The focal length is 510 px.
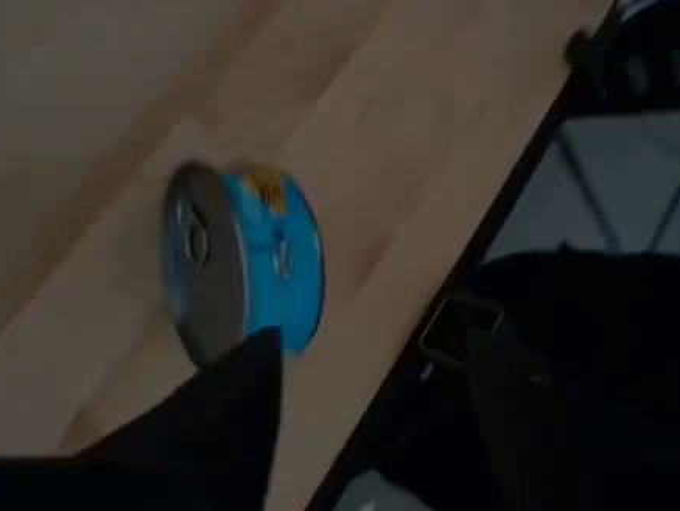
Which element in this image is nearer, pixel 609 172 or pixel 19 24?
pixel 19 24

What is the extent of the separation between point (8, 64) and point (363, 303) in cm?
20.6

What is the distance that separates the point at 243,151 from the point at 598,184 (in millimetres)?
1976

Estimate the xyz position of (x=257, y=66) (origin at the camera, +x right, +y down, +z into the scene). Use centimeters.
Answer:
(-4.0, -9.1, 24.3)

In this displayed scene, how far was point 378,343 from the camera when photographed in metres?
0.314

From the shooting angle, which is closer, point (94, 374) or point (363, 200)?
point (94, 374)

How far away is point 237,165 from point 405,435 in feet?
0.624

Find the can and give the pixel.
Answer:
(246, 279)

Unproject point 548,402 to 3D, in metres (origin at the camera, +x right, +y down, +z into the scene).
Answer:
(0.030, 0.021, 0.072)

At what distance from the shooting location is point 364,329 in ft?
1.002

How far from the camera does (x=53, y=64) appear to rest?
195 mm

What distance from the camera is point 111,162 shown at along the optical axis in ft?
0.696

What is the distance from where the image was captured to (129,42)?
210mm

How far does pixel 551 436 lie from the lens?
7.1 centimetres

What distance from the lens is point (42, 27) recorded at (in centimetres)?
19.1

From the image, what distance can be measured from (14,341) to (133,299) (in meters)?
0.048

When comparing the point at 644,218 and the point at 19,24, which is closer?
the point at 19,24

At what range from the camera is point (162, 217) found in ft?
0.746
